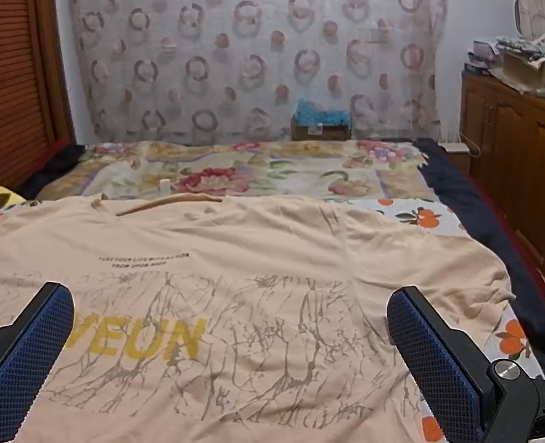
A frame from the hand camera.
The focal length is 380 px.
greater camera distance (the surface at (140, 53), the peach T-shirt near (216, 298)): the surface at (140, 53)
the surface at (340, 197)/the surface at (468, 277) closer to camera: the surface at (468, 277)
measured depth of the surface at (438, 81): 2.00 m
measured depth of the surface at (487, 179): 1.85 m
